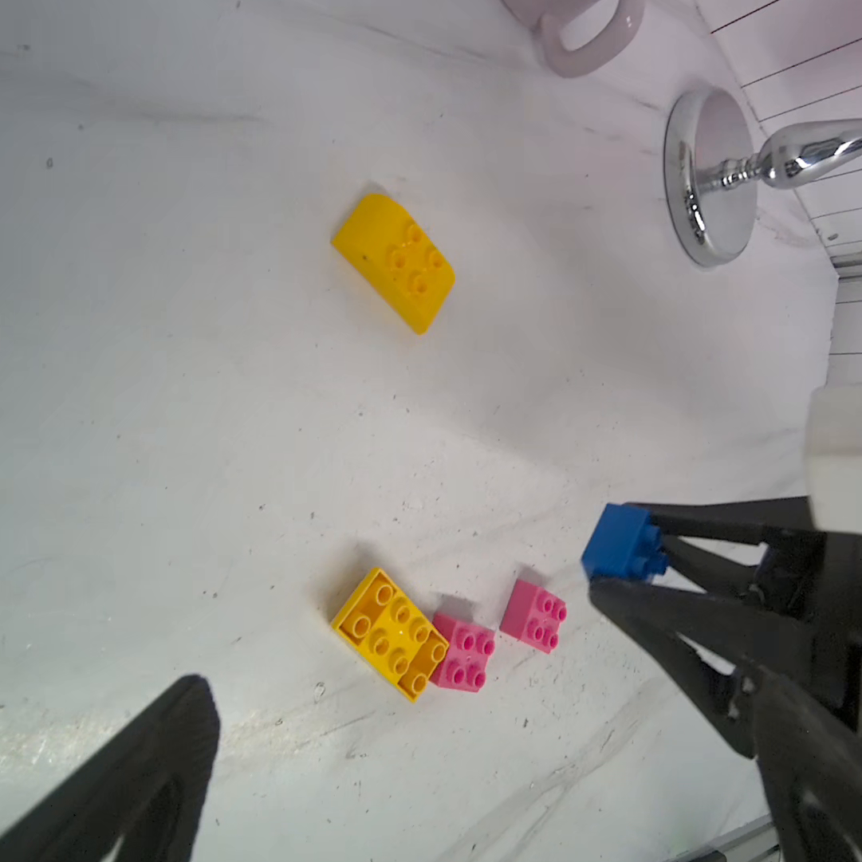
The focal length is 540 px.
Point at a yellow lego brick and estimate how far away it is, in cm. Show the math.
Position in the image: (380, 241)
Edge pixels: (354, 212), (442, 304)
Apparent span = sqrt((442 - 354)^2 + (304 - 212)^2) = 127 px
Physical span: about 6.1 cm
Depth = focal length * physical span / apparent span = 540 * 6.1 / 127 = 25.9 cm
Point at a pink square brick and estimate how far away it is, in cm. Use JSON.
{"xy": [535, 616], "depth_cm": 33.8}
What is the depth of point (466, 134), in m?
0.312
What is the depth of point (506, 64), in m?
0.333
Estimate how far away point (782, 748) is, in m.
0.084
